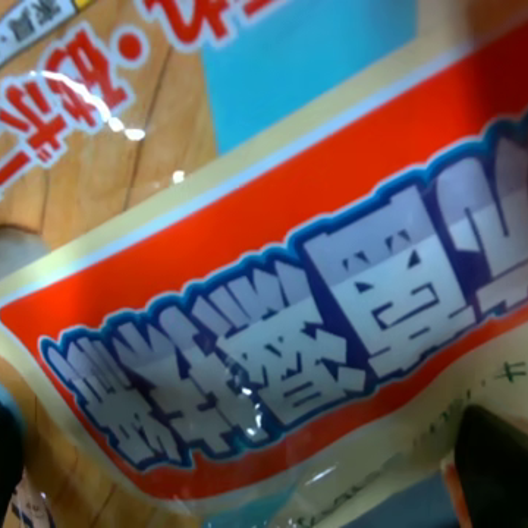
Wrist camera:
Would a move to the left bring the gripper in line with the packet @ (327, 294)? Write 1 for yes and 0 for no.

0

